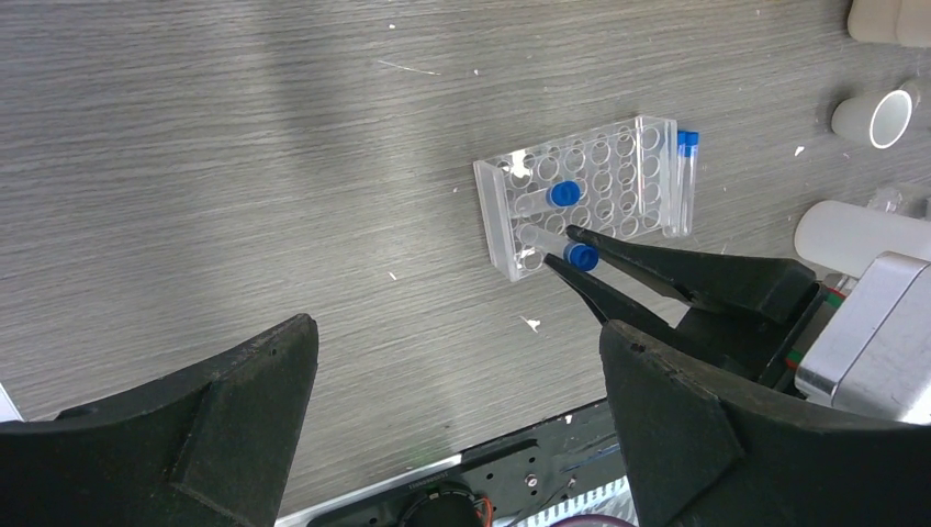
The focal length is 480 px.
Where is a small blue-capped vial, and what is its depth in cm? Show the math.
Pixel: (560, 197)
Edge pixels: (513, 207), (580, 190)
Size in the image = sqrt((580 - 513)^2 + (207 - 190)^2) = 69 px
True size: about 4.6 cm
Distance = focal length * true size / size in the image = 480 * 4.6 / 69 = 32.0 cm
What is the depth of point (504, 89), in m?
0.296
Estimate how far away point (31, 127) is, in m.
0.222
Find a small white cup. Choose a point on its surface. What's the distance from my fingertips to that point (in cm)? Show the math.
Where the fingertips would meet: at (457, 323), depth: about 14.9 cm
Small white cup: at (871, 118), depth: about 37.3 cm
Ahead = object depth - fingertip depth = 37.3 - 14.9 = 22.4 cm
Right of the fingertips: about 32.6 cm
Down from the fingertips: about -13.6 cm
Total distance = sqrt(ahead^2 + right^2 + down^2) = sqrt(22.4^2 + 32.6^2 + (-13.6)^2) = 41.8 cm
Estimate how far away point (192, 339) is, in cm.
28.2
